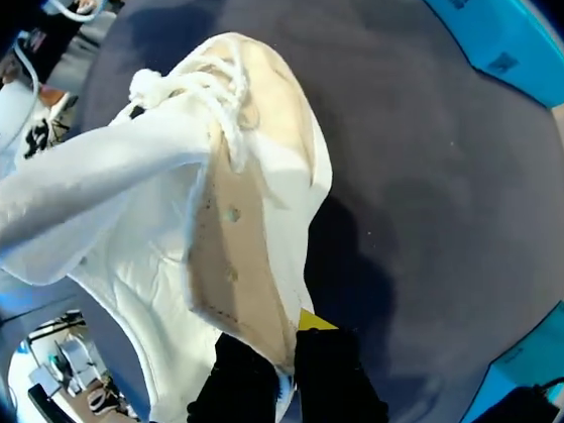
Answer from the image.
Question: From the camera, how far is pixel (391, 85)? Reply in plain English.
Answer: From the viewpoint of this photo, pixel (391, 85) is 6.1 in away.

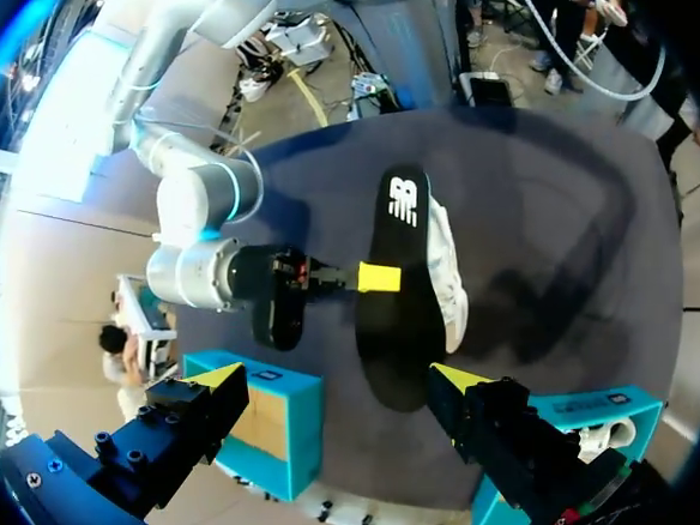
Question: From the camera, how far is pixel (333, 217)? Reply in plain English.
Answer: From the viewpoint of this photo, pixel (333, 217) is 22.8 in away.

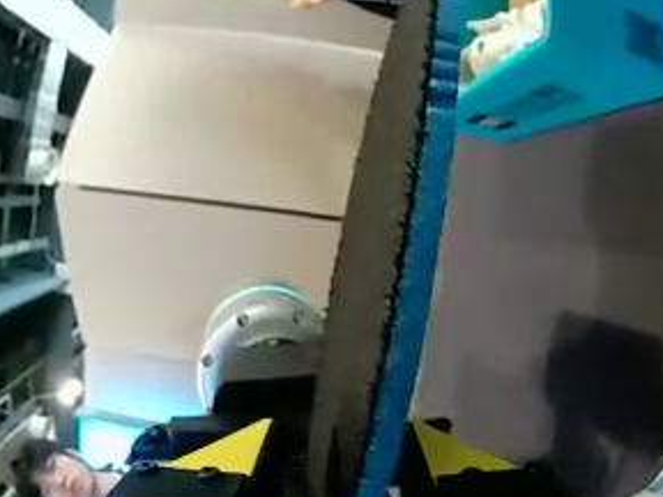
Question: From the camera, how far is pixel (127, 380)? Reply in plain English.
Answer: From the viewpoint of this photo, pixel (127, 380) is 76.6 in away.

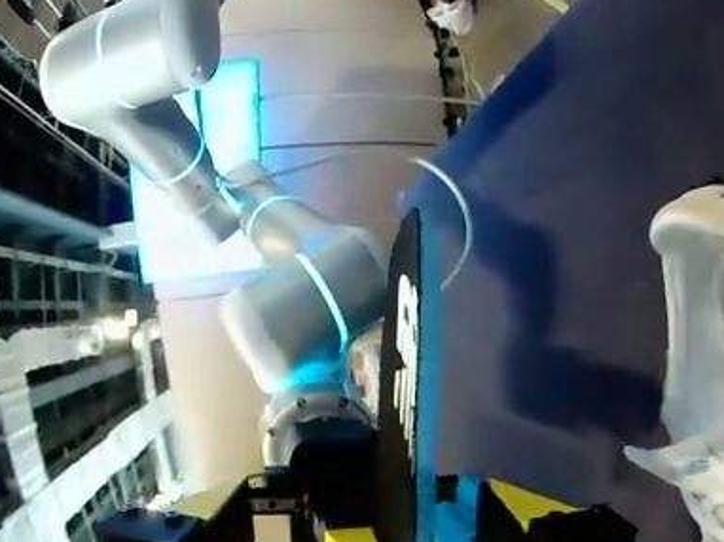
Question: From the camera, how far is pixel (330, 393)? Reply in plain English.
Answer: From the viewpoint of this photo, pixel (330, 393) is 12.7 in away.

